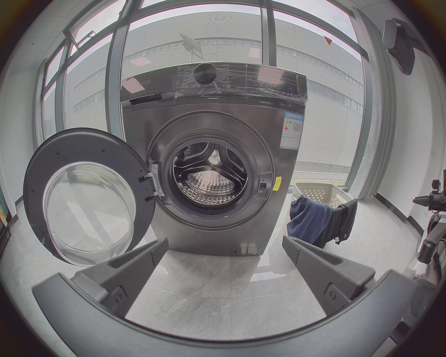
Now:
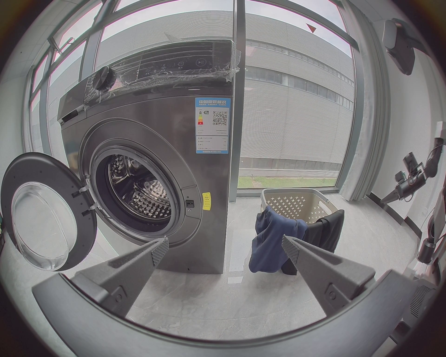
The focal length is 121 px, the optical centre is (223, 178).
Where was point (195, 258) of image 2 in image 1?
[247, 238]
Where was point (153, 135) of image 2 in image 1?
[250, 131]
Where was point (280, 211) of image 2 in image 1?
hidden
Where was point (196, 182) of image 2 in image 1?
[273, 169]
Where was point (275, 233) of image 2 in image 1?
[311, 214]
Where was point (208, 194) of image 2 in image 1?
[280, 177]
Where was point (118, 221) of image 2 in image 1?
[179, 207]
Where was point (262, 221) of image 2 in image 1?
[297, 206]
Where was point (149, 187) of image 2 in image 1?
[196, 178]
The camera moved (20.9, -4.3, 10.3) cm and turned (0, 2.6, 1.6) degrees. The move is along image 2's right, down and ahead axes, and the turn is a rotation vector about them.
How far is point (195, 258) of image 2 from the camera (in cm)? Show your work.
In image 1: (247, 238)
Lens distortion: too large to triangulate
Depth ≈ 42.1 cm
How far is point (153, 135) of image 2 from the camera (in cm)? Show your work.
In image 1: (250, 131)
Lens distortion: too large to triangulate
Depth ≈ 22.8 cm
